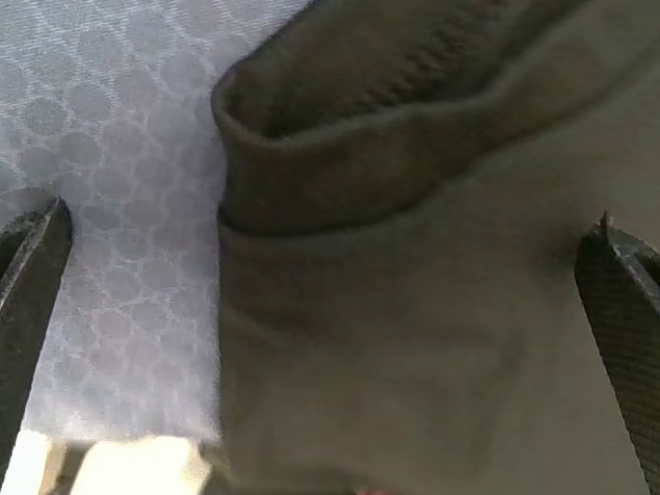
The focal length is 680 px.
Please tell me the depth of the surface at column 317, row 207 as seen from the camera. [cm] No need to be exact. I'd say 12cm.
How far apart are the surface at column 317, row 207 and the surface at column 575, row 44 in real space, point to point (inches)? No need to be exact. 2in
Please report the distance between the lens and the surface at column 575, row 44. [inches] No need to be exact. About 5in.
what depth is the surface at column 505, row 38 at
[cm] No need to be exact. It's roughly 12cm from the lens.
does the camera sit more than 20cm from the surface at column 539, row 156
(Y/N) N
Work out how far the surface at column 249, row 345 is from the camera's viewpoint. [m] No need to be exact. Its depth is about 0.13m.
